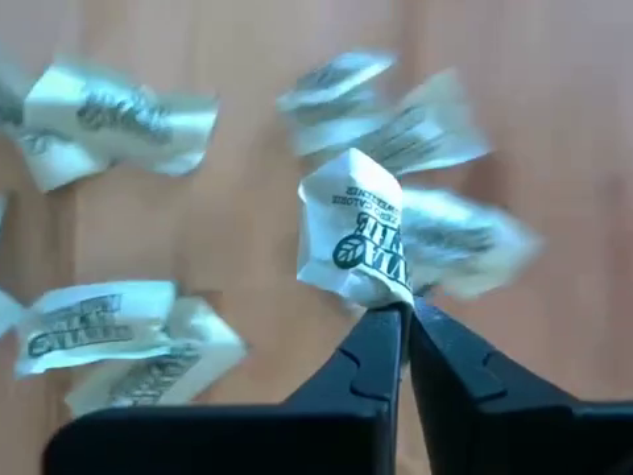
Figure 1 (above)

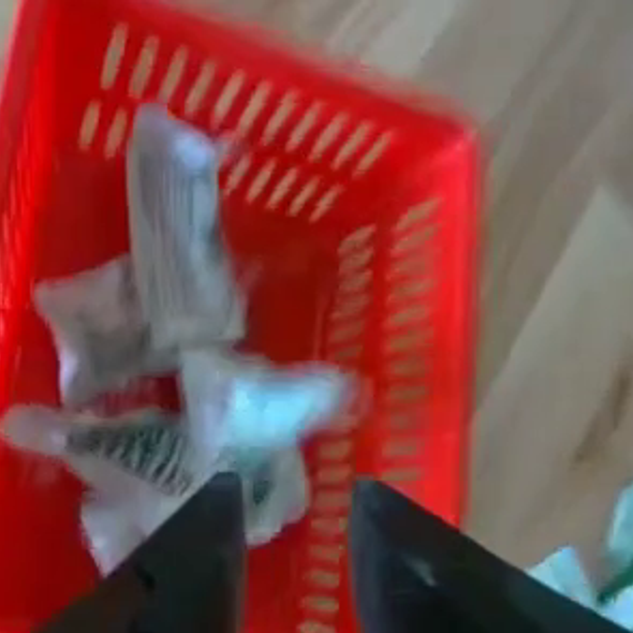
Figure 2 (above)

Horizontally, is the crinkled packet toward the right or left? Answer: Left.
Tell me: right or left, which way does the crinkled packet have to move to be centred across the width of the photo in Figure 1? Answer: Right.
